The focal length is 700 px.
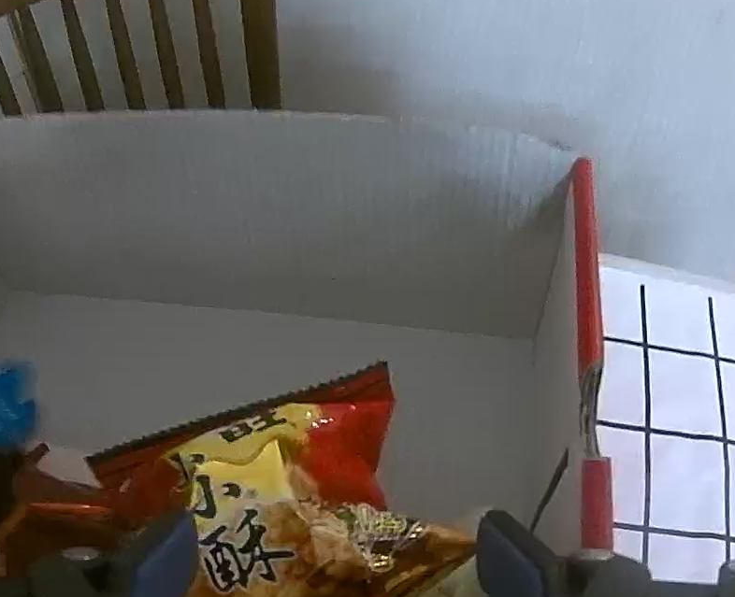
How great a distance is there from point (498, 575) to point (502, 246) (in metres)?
0.186

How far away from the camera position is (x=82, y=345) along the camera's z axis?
0.322 metres

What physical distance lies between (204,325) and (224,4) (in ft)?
2.072

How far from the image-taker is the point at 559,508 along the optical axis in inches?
7.68

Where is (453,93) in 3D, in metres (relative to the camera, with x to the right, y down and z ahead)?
(0.134, -0.317, 1.041)

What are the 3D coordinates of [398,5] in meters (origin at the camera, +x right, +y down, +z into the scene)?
(0.047, -0.421, 0.937)

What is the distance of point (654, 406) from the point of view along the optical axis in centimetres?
29.5

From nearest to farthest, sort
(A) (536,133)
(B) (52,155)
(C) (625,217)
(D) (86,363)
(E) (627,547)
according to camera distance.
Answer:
(E) (627,547) < (B) (52,155) < (D) (86,363) < (A) (536,133) < (C) (625,217)

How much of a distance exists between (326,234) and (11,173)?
147 millimetres

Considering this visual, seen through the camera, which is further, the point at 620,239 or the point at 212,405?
the point at 620,239

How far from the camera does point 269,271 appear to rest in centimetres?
31.1

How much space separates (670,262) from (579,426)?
46.02 inches

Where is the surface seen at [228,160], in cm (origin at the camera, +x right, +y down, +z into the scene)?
(-5.4, -5.5, 26.9)

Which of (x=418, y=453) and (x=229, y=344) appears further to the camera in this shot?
(x=229, y=344)

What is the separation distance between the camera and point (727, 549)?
0.249m

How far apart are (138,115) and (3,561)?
0.175 metres

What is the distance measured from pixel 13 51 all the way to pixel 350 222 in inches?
27.58

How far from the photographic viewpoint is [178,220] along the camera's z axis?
296 millimetres

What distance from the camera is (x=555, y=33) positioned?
93.1 centimetres

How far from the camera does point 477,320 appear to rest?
31.4 centimetres

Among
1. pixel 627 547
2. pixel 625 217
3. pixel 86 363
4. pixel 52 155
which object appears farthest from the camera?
pixel 625 217

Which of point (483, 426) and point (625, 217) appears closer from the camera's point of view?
point (483, 426)

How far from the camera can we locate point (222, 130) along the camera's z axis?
260 mm
